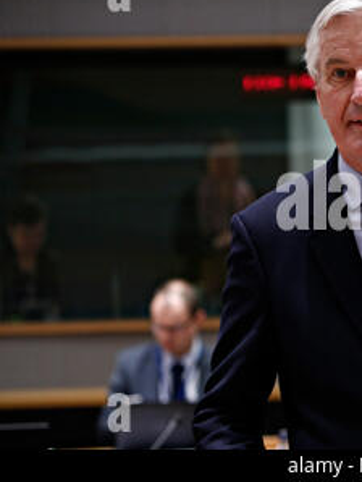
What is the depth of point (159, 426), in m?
5.602
